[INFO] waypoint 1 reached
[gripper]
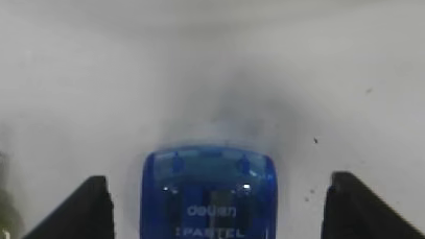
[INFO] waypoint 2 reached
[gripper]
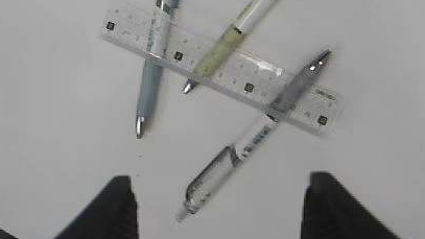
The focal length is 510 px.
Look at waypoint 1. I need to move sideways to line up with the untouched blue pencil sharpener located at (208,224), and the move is 0.2 centimetres to the left.
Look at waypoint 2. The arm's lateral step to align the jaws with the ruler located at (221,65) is 0.7 centimetres to the right.
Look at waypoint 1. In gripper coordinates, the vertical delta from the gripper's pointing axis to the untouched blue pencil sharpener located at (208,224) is 1.6 centimetres down.
